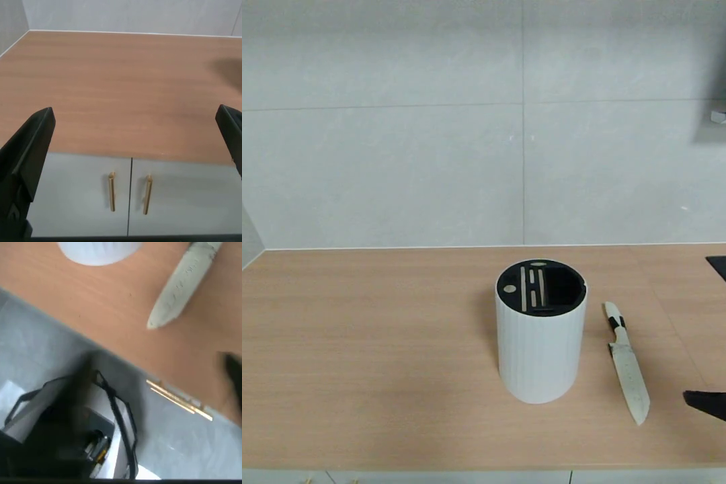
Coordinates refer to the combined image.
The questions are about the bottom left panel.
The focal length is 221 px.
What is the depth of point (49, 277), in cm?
34.1
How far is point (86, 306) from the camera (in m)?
0.328
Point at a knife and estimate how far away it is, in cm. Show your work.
Pixel: (185, 283)
Edge pixels: (170, 276), (194, 291)
Apparent span = sqrt((194 - 170)^2 + (291 - 276)^2) = 28 px
Real span ≈ 4.3 cm
Distance = focal length * real span / apparent span = 221 * 4.3 / 28 = 33.9 cm
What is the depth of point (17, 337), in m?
1.184
